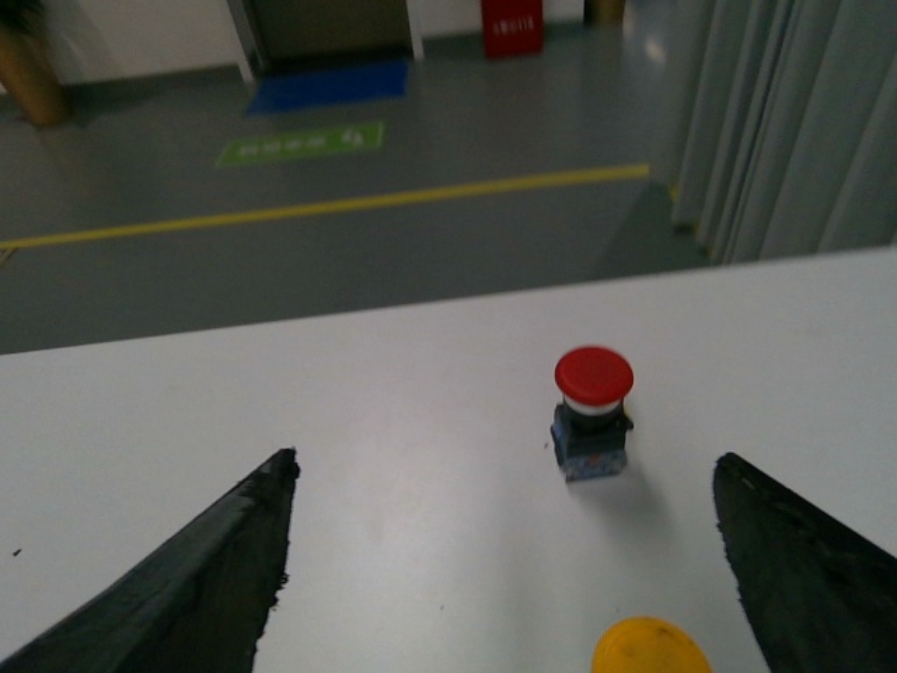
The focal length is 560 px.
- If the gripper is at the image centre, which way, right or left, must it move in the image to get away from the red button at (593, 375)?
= left
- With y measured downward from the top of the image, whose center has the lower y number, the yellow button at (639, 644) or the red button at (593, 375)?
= the red button
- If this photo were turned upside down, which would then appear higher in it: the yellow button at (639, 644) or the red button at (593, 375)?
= the yellow button
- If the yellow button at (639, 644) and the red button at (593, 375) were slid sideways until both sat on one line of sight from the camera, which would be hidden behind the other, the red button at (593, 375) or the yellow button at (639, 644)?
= the red button
